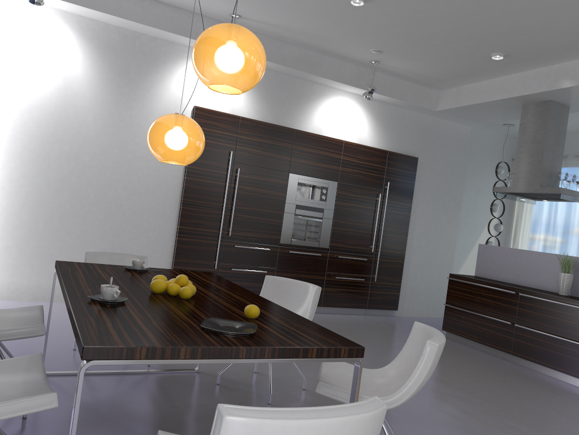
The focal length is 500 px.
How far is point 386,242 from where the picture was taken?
25.0 feet

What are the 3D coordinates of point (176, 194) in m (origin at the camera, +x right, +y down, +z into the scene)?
(-1.39, -0.28, 6.17)

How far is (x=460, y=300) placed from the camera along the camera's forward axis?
6.48 metres

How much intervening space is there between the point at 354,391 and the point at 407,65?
5.43m

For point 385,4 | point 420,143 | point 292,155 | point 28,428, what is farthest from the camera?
point 420,143

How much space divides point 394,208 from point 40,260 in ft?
16.0

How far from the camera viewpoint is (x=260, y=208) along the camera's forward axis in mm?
6629

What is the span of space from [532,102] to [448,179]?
199 centimetres

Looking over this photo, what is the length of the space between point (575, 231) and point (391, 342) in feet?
16.0

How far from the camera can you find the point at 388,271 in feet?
25.1

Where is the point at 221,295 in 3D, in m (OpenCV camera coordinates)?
(-0.40, 0.46, 2.92)

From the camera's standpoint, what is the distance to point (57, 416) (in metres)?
2.83

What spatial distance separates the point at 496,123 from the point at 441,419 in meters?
6.86

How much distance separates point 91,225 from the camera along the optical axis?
5741 millimetres

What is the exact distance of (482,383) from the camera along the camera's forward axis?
469 centimetres

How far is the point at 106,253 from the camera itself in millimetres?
4156

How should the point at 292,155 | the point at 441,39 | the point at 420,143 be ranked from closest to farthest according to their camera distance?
1. the point at 441,39
2. the point at 292,155
3. the point at 420,143

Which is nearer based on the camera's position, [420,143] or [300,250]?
[300,250]

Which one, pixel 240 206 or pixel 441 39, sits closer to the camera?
pixel 441 39

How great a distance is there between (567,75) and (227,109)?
4042 mm

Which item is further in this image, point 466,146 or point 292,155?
point 466,146

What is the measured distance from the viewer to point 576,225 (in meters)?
8.77

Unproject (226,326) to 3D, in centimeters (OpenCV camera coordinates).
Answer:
(-27, 47, 215)
